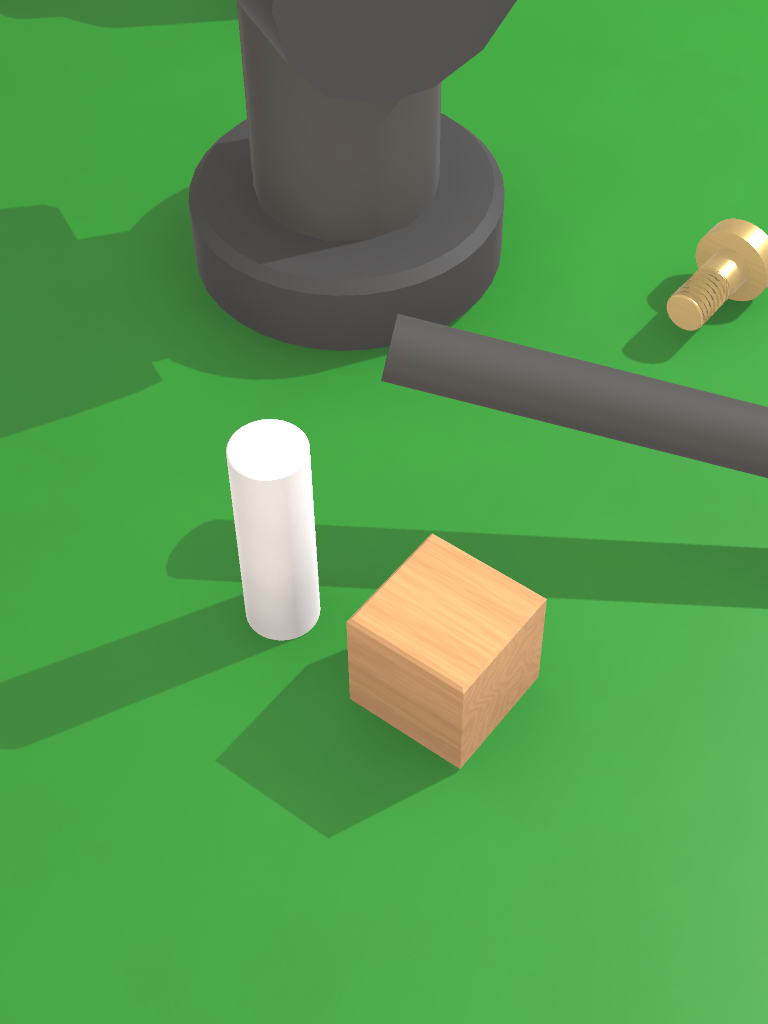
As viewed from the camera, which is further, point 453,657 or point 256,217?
point 256,217

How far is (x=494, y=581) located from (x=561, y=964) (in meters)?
0.111

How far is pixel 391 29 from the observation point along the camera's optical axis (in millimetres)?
517

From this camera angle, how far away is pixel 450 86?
718 millimetres

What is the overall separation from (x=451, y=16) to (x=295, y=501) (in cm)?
17.0

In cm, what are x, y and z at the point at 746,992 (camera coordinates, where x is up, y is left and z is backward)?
(-13.1, -9.9, -44.6)

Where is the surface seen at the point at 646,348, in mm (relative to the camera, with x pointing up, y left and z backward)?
(61, -98, -610)

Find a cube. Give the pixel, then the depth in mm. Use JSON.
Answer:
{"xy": [445, 649], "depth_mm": 470}

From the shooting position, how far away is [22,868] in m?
0.473

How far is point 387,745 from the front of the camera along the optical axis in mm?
499

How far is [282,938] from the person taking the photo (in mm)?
458

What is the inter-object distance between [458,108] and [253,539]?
0.965 feet

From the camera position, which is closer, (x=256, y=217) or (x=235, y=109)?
(x=256, y=217)

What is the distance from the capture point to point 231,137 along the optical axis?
2.095 feet

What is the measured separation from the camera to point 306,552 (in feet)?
1.633

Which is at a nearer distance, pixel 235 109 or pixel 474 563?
pixel 474 563

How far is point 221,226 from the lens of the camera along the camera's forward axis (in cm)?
60.4

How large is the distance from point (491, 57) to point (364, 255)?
0.610 ft
